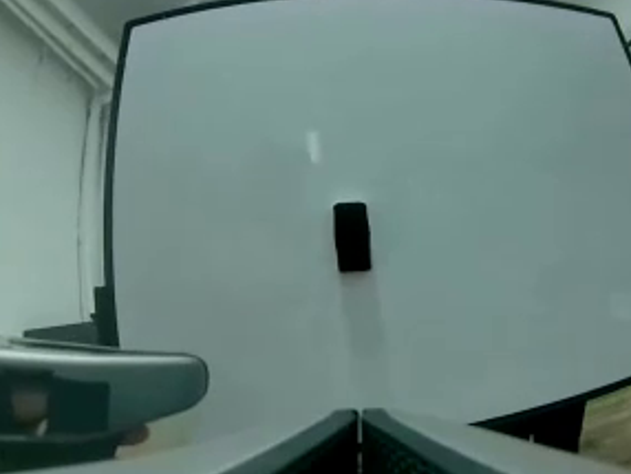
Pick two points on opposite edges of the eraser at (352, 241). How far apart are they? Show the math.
Actual size: about 10.5 cm
Edges: (350, 204), (354, 272)
Apparent size = sqrt((354 - 350)^2 + (272 - 204)^2) = 68 px
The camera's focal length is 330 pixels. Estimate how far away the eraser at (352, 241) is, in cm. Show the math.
Depth = focal length * actual size / apparent size = 330 * 10.5 / 68 = 51.0 cm
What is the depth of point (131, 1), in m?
2.04
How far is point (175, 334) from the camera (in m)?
0.50
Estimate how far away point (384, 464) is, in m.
0.09
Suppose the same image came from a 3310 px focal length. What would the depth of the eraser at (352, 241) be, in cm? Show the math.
Depth = focal length * actual size / apparent size = 3310 * 10.5 / 68 = 511.1 cm
